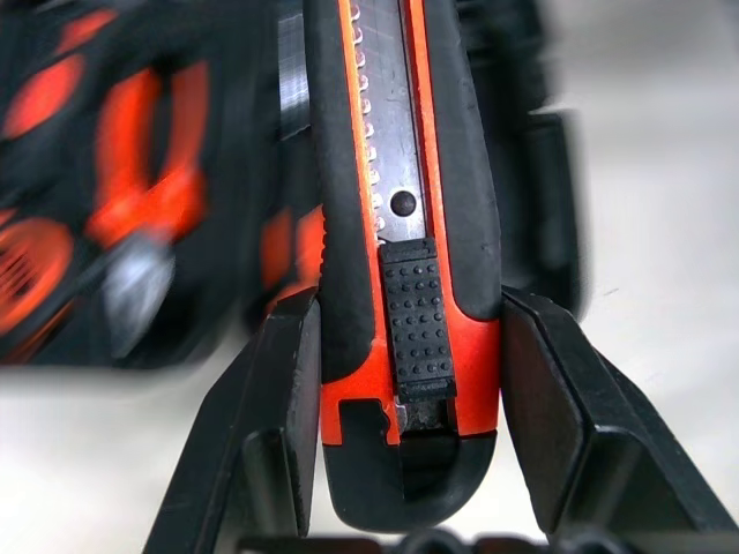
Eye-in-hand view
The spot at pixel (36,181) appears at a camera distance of 211 millimetres.
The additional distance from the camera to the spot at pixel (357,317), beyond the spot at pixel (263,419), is 30 millimetres.
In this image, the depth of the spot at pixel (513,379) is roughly 87 millimetres.
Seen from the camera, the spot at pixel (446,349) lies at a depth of 90 millimetres.
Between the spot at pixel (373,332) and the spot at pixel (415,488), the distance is 34 millimetres.
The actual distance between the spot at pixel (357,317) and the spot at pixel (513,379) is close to 32 millimetres.
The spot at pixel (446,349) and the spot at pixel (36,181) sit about 217 millimetres from each other.
